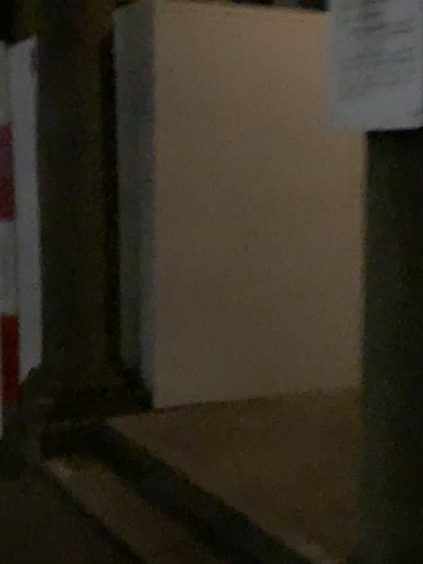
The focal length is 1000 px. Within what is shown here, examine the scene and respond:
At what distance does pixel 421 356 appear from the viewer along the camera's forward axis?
2.44 metres

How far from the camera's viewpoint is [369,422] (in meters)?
2.57

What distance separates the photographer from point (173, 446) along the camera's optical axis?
4737 millimetres

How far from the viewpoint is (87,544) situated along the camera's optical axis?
393cm

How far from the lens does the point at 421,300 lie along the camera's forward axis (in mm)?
2423

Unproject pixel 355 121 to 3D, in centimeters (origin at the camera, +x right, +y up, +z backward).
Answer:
(36, 40, -247)

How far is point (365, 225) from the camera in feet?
8.31

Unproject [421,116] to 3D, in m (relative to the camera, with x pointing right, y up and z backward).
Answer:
(0.50, 0.39, -2.35)

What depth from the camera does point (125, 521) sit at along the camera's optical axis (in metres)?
4.15

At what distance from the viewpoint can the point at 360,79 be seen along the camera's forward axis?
2.45 m

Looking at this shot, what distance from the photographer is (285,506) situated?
380 cm
